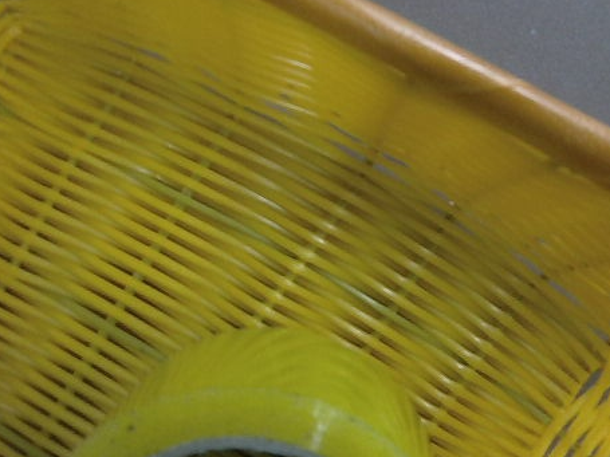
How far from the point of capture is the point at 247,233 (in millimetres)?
197

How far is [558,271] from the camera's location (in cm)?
18.0

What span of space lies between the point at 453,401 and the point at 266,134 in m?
0.102

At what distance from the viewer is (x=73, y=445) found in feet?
0.673

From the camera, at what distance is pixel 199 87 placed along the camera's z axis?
0.193m

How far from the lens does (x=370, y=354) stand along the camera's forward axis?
0.196 meters

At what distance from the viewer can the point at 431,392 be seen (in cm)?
19.4

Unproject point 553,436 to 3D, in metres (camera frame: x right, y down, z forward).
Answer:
(0.077, 0.065, 0.190)

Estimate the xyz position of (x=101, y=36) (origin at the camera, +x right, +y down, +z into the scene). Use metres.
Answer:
(-0.061, -0.058, 0.190)

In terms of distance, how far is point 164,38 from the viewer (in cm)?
17.9

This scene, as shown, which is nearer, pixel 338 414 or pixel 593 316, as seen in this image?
pixel 338 414

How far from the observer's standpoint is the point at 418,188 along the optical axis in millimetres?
185

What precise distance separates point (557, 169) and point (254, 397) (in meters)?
0.088

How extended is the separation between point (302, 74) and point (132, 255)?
0.083m

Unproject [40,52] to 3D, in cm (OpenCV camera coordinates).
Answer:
(-8.1, -5.4, 19.7)

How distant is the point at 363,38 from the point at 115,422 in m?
0.106

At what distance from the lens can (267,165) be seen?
0.637ft

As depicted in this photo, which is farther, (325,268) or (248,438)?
(325,268)

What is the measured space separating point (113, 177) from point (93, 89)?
0.092ft

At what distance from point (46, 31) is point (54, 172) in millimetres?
43
